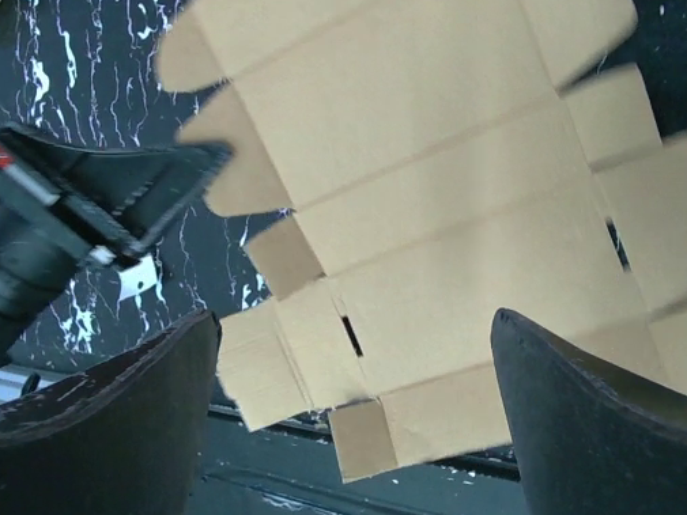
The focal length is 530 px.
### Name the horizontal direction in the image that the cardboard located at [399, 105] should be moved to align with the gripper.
left

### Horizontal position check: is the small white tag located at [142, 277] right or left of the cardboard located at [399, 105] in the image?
left

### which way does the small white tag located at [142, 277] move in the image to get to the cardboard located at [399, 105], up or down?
up

